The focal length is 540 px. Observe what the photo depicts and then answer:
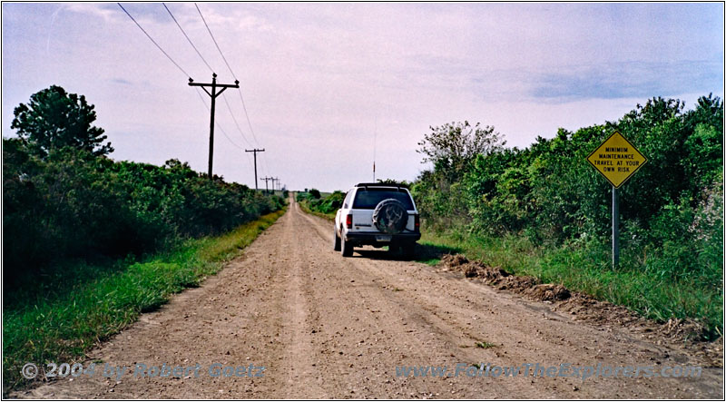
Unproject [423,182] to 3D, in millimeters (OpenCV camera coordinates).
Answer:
(3176, -955, 28406)

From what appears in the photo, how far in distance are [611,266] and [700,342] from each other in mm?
4808

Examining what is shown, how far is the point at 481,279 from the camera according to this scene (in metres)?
11.2

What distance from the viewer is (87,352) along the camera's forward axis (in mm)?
5867

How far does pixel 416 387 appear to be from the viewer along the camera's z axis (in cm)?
479

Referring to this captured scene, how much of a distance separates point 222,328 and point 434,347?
2.77m

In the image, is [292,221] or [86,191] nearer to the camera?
[86,191]

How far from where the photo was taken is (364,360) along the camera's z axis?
18.3 feet

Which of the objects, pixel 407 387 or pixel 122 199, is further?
pixel 122 199

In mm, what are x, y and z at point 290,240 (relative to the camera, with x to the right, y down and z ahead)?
(-2974, 1608, 22250)

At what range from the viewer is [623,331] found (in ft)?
22.4

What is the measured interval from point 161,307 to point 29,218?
4.14 metres

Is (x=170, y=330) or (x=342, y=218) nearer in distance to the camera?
(x=170, y=330)

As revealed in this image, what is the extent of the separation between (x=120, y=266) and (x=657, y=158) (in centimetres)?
1215

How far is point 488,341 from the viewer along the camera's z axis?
6.32 m

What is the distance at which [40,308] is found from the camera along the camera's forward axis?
323 inches

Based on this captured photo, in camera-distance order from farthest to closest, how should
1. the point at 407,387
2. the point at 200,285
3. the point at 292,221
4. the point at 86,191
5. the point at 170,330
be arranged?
the point at 292,221
the point at 86,191
the point at 200,285
the point at 170,330
the point at 407,387

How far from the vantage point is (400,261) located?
14523 mm

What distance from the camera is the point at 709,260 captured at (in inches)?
345

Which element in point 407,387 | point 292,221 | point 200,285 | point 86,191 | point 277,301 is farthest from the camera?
point 292,221

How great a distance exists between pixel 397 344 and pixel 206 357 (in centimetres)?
210

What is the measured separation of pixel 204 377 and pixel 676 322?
222 inches

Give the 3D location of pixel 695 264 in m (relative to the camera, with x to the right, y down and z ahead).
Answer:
(5.59, 1.07, 9.08)
